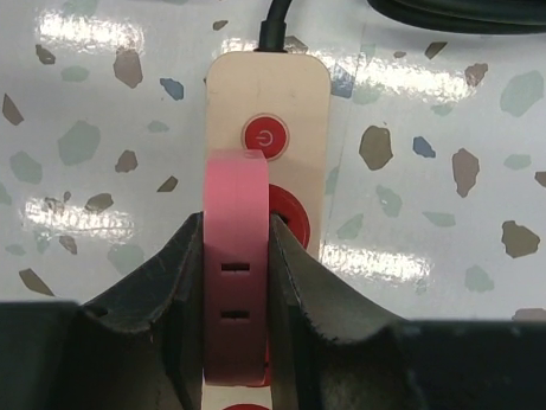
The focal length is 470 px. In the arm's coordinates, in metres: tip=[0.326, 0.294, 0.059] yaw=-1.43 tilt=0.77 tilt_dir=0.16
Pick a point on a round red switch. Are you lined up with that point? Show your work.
Round red switch: at (268, 135)
Spot straight below the gripper: (235, 226)
Gap right in the image ~ 0.011 m
Gap up in the image ~ 0.028 m
Image right, in the arm's axes = (cos(yaw), sin(yaw)) = (cos(-1.43), sin(-1.43)) = (0.140, -0.990)
Image up, in the arm's axes = (-sin(yaw), cos(yaw)) = (0.990, 0.140)
Move = gap right * image right + gap up * image up = 0.011 * (0.140, -0.990) + 0.028 * (0.990, 0.140) = (0.029, -0.007) m
Target = tip + move = (0.326, 0.294) + (0.029, -0.007) = (0.355, 0.287) m
Distance to move = sqrt(0.029**2 + (-0.007)**2) = 0.030 m
Lined up (within 0.02 m)? 0.030 >= 0.02, so no
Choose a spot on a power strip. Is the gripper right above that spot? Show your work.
Power strip: at (268, 98)
Spot straight below the gripper: (235, 226)
Gap right in the image ~ 0.011 m
Gap up in the image ~ 0.041 m
Image right, in the arm's axes = (cos(yaw), sin(yaw)) = (cos(-1.43), sin(-1.43)) = (0.140, -0.990)
Image up, in the arm's axes = (-sin(yaw), cos(yaw)) = (0.990, 0.140)
Move = gap right * image right + gap up * image up = 0.011 * (0.140, -0.990) + 0.041 * (0.990, 0.140) = (0.042, -0.005) m
Target = tip + move = (0.326, 0.294) + (0.042, -0.005) = (0.368, 0.289) m
Distance to move = sqrt(0.042**2 + (-0.005)**2) = 0.042 m
Lined up (within 0.02 m)? 0.042 >= 0.02, so no
